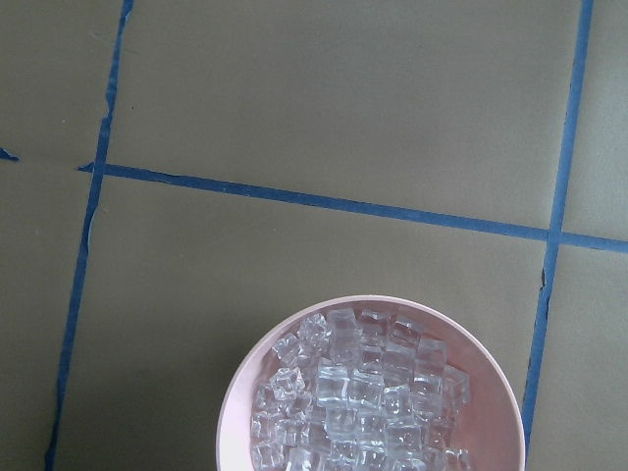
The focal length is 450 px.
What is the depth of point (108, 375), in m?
0.40
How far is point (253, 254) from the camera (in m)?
0.40
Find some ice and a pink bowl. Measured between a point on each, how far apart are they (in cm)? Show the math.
Ice: pixel (287, 383), depth ~ 34.3 cm
Pink bowl: pixel (489, 431), depth ~ 32.7 cm
Difference across the image ~ 15.0 cm
Depth difference = 34.3 - 32.7 = 1.6 cm
Straight-line distance = sqrt(difference across the image**2 + depth difference**2) = sqrt(15.0**2 + 1.6**2) = 15.1 cm
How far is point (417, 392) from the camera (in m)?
0.34
